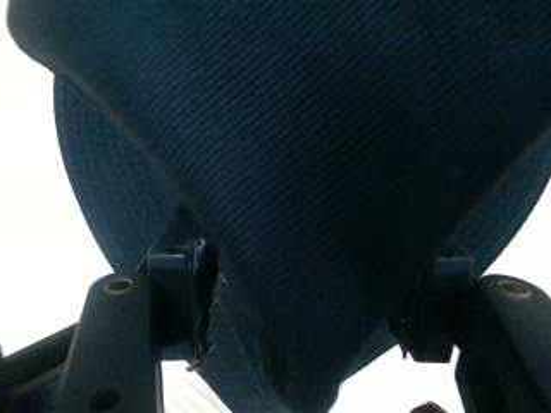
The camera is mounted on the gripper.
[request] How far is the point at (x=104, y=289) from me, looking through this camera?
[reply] around 69 millimetres
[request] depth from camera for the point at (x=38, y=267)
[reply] around 193 millimetres
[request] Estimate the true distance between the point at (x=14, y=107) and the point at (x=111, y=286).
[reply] around 170 millimetres
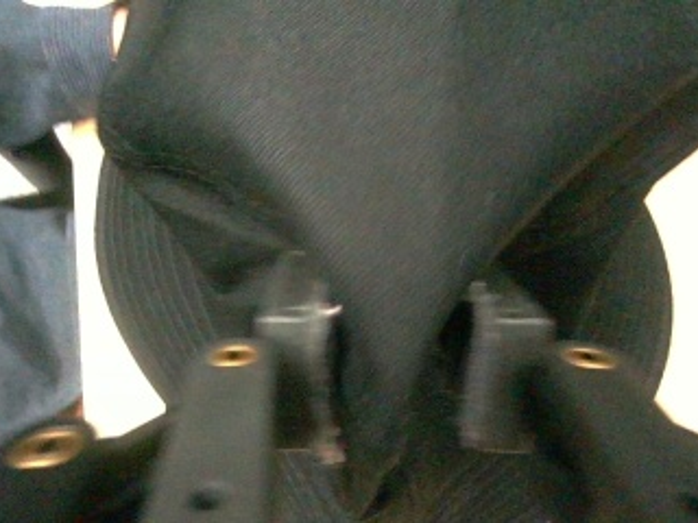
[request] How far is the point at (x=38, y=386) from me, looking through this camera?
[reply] around 341 millimetres
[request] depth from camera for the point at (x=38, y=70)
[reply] around 328 millimetres
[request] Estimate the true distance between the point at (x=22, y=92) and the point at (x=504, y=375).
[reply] around 396 millimetres
